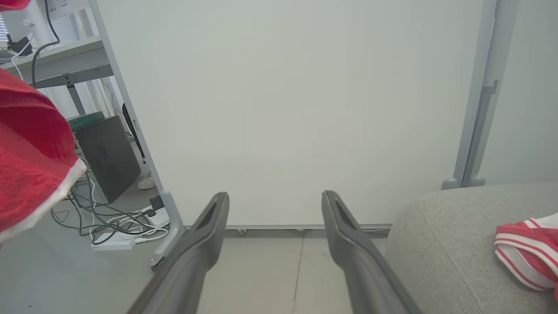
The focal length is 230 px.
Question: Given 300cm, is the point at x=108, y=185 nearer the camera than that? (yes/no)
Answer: yes

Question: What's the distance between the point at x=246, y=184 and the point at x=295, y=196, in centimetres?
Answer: 16.7

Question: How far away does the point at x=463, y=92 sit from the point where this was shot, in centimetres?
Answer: 57.6

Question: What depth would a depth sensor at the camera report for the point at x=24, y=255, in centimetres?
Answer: 94.2

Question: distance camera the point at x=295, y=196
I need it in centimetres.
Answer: 75.9

